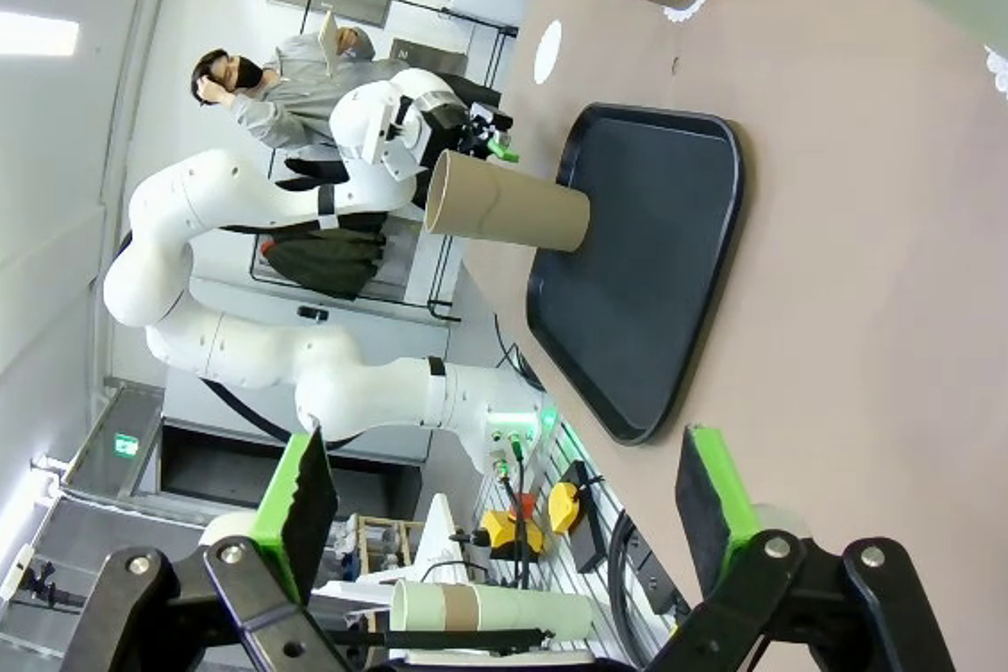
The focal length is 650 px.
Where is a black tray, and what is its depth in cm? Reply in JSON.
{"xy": [621, 304], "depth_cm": 56.8}
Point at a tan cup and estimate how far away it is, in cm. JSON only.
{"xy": [481, 199], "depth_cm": 61.6}
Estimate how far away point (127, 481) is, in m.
4.049
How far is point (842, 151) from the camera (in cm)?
33.9
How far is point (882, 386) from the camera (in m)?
0.283
